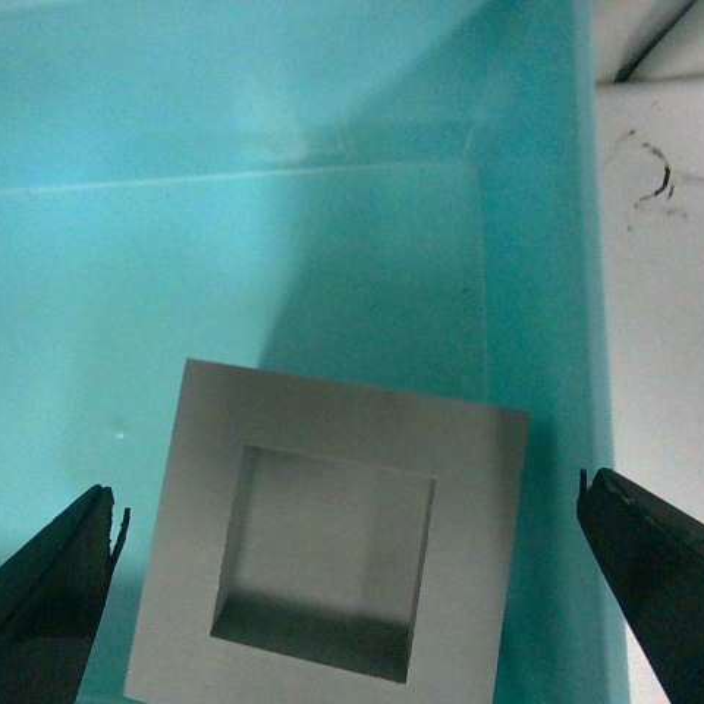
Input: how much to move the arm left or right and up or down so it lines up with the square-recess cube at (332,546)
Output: 0.7 centimetres to the right, 5.6 centimetres down.
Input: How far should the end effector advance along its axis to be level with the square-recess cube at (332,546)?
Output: 3.8 centimetres.
